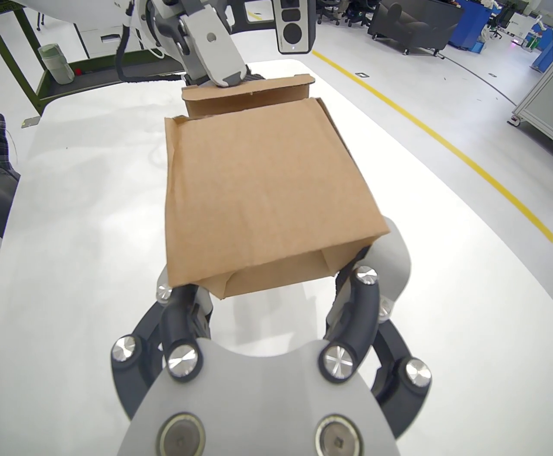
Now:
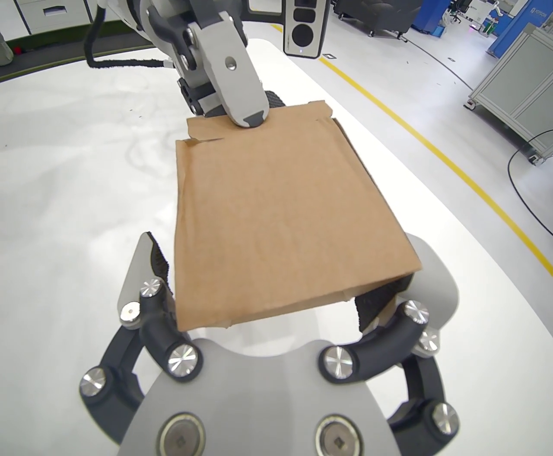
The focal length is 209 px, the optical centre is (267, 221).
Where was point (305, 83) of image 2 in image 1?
[333, 97]
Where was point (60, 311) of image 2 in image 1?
[98, 287]
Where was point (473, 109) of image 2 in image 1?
[517, 125]
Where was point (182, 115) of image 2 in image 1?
hidden
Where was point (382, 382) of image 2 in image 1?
hidden
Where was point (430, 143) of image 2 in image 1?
[470, 160]
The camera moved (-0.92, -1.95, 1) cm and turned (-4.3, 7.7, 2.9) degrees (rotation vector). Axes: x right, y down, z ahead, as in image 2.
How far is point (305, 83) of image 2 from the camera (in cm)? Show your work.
In image 1: (333, 97)
Lens distortion: small
Corrected for the turn = (333, 97) rotated by (4.3, -7.7, -2.9) degrees = (299, 77)
Disparity in x = 299 - 305 = -6 px, too small to triangulate
Depth by eye ≈ 40.7 cm
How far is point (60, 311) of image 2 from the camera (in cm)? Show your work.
In image 1: (98, 287)
Lens distortion: too large to triangulate
Depth by eye ≈ 17.7 cm
